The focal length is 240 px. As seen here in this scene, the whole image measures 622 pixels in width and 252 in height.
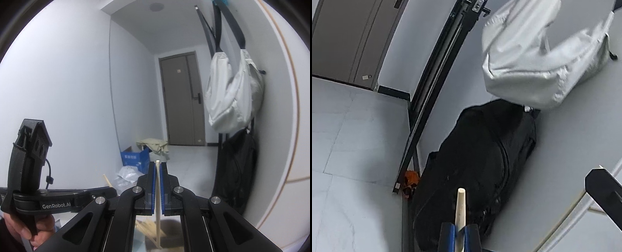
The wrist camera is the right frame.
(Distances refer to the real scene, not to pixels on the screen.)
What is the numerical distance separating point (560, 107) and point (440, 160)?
34.5 centimetres

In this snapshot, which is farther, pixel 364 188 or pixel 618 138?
pixel 364 188

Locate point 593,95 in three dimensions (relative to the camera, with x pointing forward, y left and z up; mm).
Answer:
(448, -260, 75)

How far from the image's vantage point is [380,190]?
116.2 centimetres

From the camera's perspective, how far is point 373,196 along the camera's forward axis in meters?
1.097

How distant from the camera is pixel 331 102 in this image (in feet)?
5.806

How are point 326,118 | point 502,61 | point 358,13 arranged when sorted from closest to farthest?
point 502,61 → point 326,118 → point 358,13

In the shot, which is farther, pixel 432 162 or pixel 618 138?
pixel 432 162

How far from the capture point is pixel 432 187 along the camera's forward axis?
64.4cm

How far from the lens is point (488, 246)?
591 mm

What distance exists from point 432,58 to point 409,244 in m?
1.632

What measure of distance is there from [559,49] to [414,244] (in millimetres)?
935

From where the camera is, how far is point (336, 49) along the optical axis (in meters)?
2.078

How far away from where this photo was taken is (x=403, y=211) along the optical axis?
1101 mm

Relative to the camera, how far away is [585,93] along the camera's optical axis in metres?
0.465

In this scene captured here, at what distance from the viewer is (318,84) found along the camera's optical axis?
1.942 meters

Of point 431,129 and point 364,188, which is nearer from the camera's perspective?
point 364,188

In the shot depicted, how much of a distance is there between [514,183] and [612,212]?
0.424m

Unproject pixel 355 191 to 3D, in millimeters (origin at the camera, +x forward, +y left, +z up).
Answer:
(1069, 557, -308)

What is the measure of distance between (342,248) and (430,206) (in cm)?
48.9

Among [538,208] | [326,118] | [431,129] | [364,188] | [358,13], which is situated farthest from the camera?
[358,13]

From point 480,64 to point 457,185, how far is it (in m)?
0.628

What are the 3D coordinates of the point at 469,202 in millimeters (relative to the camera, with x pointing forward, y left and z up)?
(513, -6, -169)
